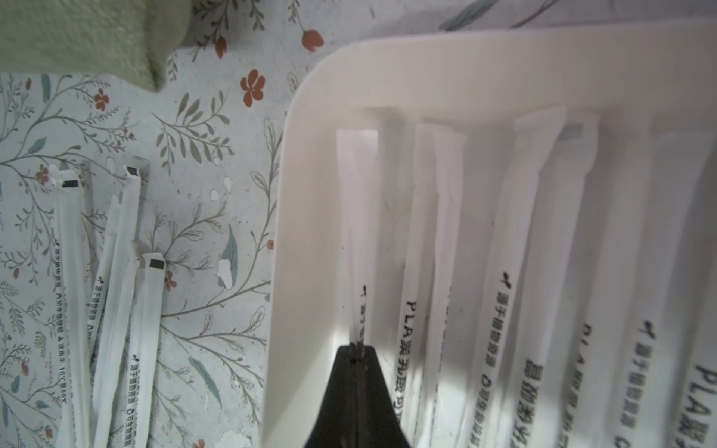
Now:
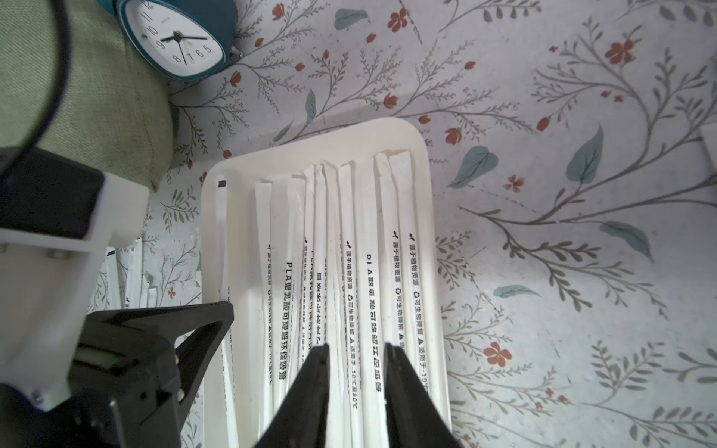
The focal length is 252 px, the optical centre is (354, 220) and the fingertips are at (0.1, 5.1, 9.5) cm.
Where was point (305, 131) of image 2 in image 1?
[551, 17]
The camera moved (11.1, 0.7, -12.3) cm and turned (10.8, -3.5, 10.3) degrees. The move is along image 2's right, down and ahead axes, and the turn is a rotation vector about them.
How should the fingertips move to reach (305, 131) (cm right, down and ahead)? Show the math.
Same point in image 1: (551, 17)
Lens distortion: small
Without the rotation = (551, 17) rotated by (-10.8, 3.5, -10.3) degrees = (516, 50)
Parallax in x = 516 − 305 = 211 px
Pixels from centre = 516 − 354 = 162 px
Depth = (focal length × move right − pixels from centre × move ahead) ÷ parallax = (252 × 11.1 − 162 × (-12.3)) ÷ 211 = (2797.2 − (-1992.6)) ÷ 211 = 4789.8 ÷ 211 = 22.7 cm
Right of the camera ≈ -4.4 cm
Down from the camera ≈ -7.5 cm
Offset = (right, down, depth) − fingertips = (-4.4, -7.5, 22.7) − (0.1, 5.1, 9.5) = (-4.5, -12.6, 13.2) cm
Between the fingers? no
